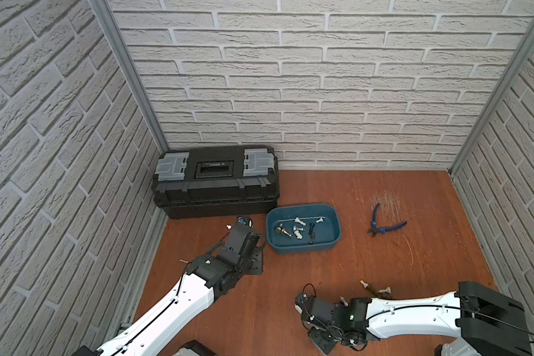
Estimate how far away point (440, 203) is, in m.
1.127
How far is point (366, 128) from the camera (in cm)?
112.1
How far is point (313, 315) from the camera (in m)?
0.626
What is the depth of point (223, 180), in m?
0.951
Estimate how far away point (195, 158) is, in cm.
101.0
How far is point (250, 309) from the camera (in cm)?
86.6
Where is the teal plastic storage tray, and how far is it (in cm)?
(292, 229), 102.4 cm
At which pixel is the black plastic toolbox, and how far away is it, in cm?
(205, 182), 94.1 cm
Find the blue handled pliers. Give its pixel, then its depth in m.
(374, 230), 1.032 m
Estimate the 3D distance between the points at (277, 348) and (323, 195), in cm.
57.0
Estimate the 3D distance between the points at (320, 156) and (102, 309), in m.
0.900
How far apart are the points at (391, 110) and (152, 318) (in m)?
0.963
